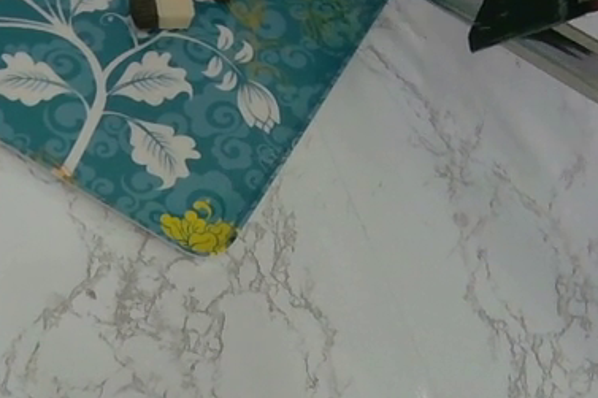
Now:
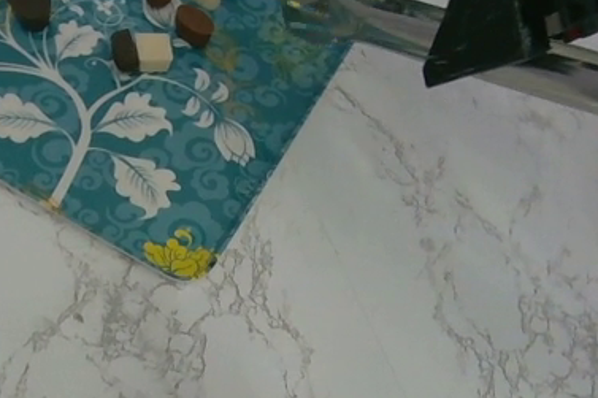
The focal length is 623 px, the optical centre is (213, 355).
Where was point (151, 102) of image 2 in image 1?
[171, 62]
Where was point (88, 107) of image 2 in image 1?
[103, 67]
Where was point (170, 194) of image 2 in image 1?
[189, 162]
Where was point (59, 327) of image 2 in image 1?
[71, 303]
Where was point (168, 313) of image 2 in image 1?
[185, 290]
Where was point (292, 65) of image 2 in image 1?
[322, 22]
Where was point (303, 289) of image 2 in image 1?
[328, 266]
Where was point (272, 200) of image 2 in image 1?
[297, 170]
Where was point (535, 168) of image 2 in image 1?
[580, 138]
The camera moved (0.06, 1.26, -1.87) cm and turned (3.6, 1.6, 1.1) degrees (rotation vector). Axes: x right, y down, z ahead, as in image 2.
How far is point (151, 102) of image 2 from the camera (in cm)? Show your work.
Match in image 1: (171, 62)
Lens distortion: small
Without the rotation = (171, 62) rotated by (-3.6, -1.6, -1.1) degrees = (150, 109)
Shift in y = 109 - 102 = 7 px, too small to triangulate
Depth by eye ~ 47.8 cm
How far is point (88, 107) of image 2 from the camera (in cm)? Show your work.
Match in image 1: (103, 67)
Lens distortion: small
Without the rotation = (103, 67) rotated by (-3.6, -1.6, -1.1) degrees = (83, 114)
Shift in y = 114 - 107 = 7 px, too small to triangulate
Depth by eye ~ 46.5 cm
